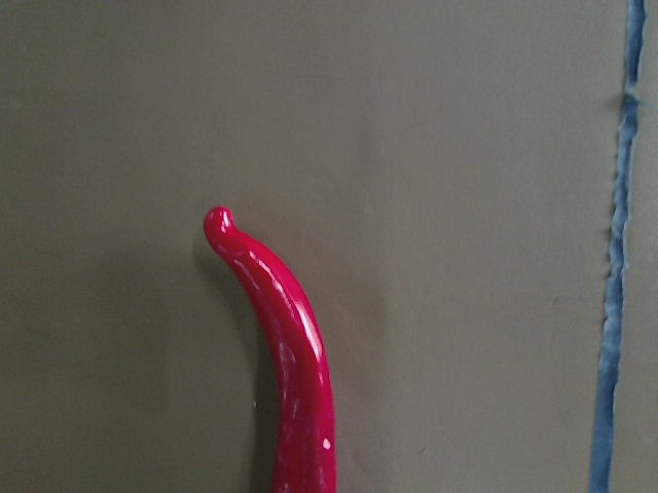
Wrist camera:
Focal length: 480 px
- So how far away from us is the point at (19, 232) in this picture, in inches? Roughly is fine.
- Approximately 8 inches.
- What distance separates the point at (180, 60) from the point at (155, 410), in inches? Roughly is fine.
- approx 6 inches
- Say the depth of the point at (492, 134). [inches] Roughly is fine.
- 8 inches, roughly.
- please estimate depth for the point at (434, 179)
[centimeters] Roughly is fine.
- Looks like 20 centimeters.
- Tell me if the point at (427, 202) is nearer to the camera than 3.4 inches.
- no
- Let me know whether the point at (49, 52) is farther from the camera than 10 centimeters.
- yes
